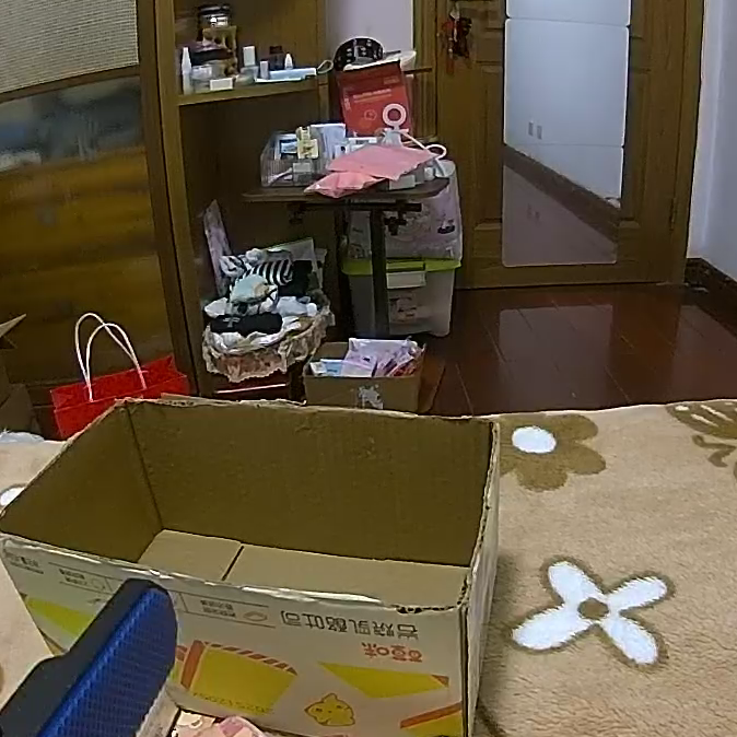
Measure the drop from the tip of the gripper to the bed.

20.4 centimeters

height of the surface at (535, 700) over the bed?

0.0 centimeters

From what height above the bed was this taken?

30.0 centimeters

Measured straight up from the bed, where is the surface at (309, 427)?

9.4 centimeters

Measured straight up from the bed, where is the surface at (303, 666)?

6.4 centimeters

